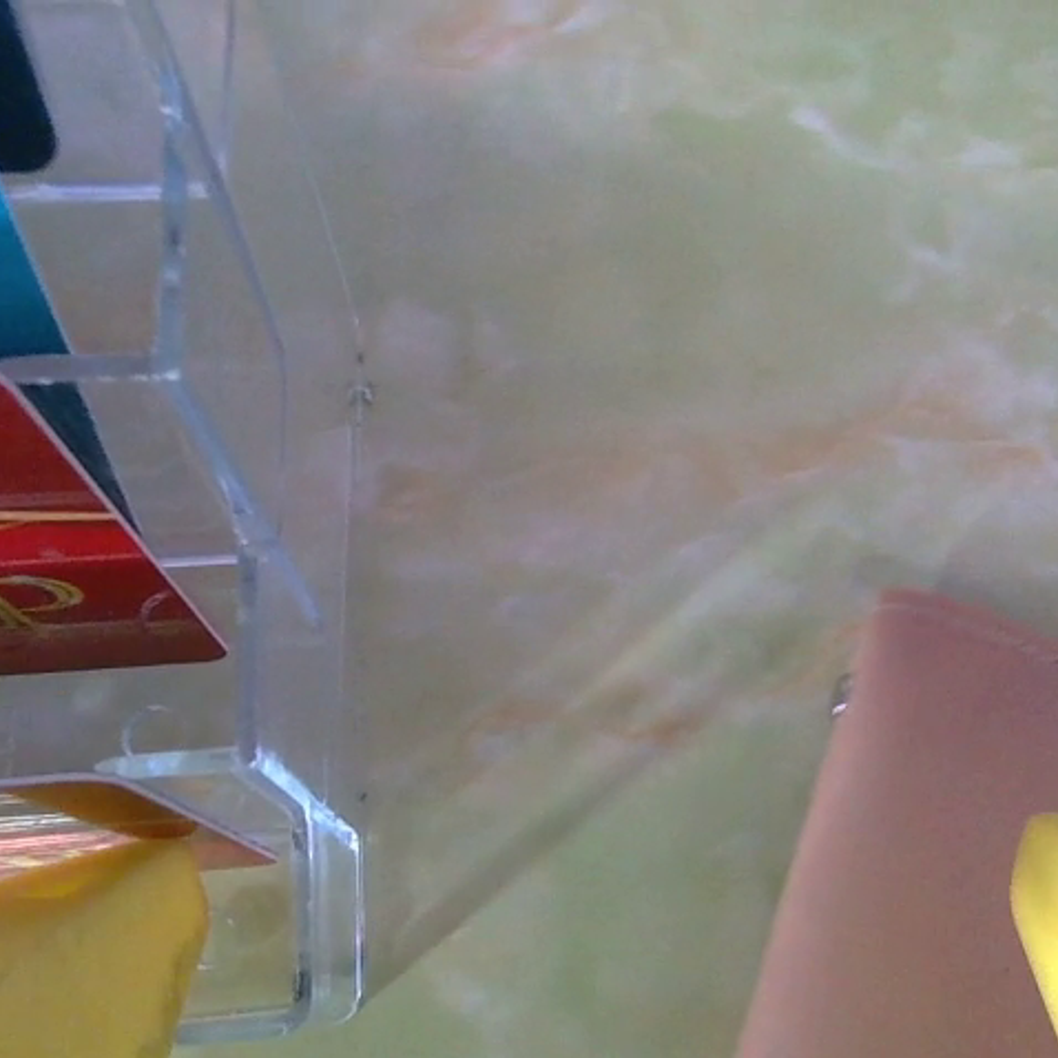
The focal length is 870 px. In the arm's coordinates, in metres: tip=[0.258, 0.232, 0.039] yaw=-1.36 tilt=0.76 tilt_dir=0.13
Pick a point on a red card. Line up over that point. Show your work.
Red card: at (12, 569)
Going straight down, the gripper lands at: (591, 860)
Error right in the picture ≈ -0.062 m
Error up in the picture ≈ 0.031 m
Picture right, in the arm's axes = (cos(yaw), sin(yaw)) = (cos(-1.36), sin(-1.36)) = (0.209, -0.978)
Picture up, in the arm's axes = (-sin(yaw), cos(yaw)) = (0.978, 0.209)
Move = error right · picture right + error up · picture up = -0.062 · (0.209, -0.978) + 0.031 · (0.978, 0.209) = (0.017, 0.067) m
Goal = tip + move = (0.258, 0.232) + (0.017, 0.067) = (0.275, 0.299) m
Distance to move = √(0.017² + 0.067²) = 0.069 m
Lined up before the move (within 0.02 m)? 0.069 ≥ 0.02, so no
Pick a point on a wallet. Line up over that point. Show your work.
Wallet: at (979, 724)
Going straight down, the gripper lands at: (591, 860)
Error right in the picture ≈ 0.060 m
Error up in the picture ≈ 0.018 m
Picture right, in the arm's axes = (cos(yaw), sin(yaw)) = (cos(-1.36), sin(-1.36)) = (0.209, -0.978)
Picture up, in the arm's axes = (-sin(yaw), cos(yaw)) = (0.978, 0.209)
Move = error right · picture right + error up · picture up = 0.060 · (0.209, -0.978) + 0.018 · (0.978, 0.209) = (0.030, -0.055) m
Goal = tip + move = (0.258, 0.232) + (0.030, -0.055) = (0.288, 0.177) m
Distance to move = √(0.030² + (-0.055)²) = 0.063 m
Lined up before the move (within 0.02 m)? 0.063 ≥ 0.02, so no
